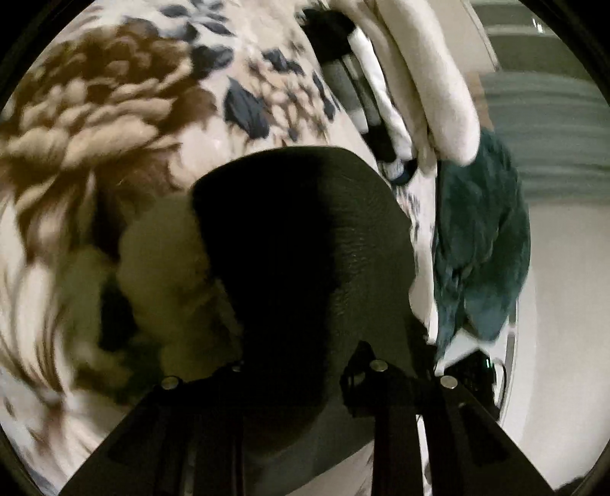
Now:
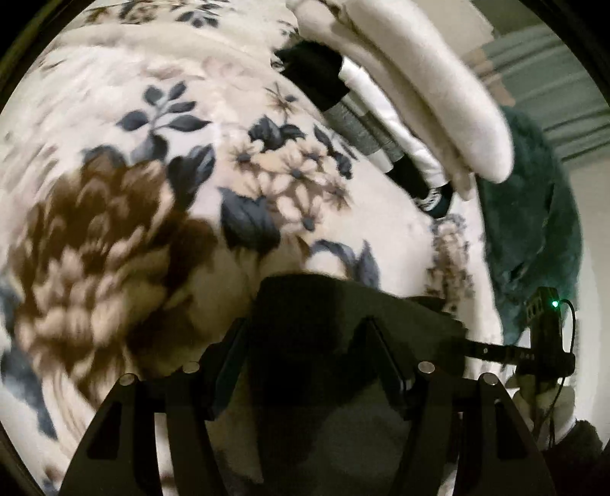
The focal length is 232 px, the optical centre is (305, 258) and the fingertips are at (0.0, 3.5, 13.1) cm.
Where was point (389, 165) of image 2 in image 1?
[365, 125]
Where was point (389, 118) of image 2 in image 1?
[378, 85]
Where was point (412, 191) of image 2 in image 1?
[379, 156]
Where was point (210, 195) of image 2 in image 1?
[221, 79]
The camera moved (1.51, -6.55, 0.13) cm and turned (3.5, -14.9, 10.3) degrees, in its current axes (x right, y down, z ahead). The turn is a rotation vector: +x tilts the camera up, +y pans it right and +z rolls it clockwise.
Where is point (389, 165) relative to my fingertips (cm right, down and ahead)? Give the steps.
Match in image 1: (365, 125)
Lens distortion: too large to triangulate
Depth ≈ 24.6 cm
Right of the camera ≈ 9.9 cm
Down from the camera ≈ -11.0 cm
Offset = (right, down, depth) - fingertips = (9.9, -11.0, 24.6) - (0.0, 3.5, 13.1) = (9.9, -14.5, 11.5) cm
If I closed now, would that point be between the fingertips? no
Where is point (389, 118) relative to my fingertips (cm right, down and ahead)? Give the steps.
Match in image 1: (378, 85)
Lens distortion: too large to triangulate
Depth ≈ 19.4 cm
Right of the camera ≈ 8.6 cm
Down from the camera ≈ -14.3 cm
Offset = (right, down, depth) - fingertips = (8.6, -14.3, 19.4) - (0.0, 3.5, 13.1) = (8.6, -17.8, 6.3) cm
If I closed now, would that point be between the fingertips? no
